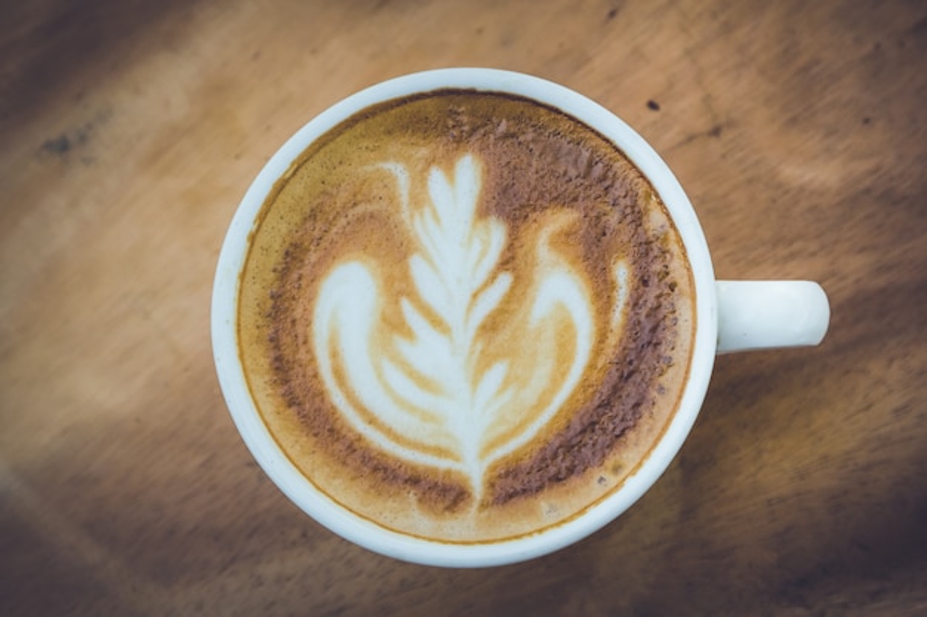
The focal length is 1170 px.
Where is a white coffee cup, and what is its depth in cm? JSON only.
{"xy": [714, 326], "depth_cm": 22.0}
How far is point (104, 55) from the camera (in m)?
0.26
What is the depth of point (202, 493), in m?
0.26
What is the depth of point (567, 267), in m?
0.23
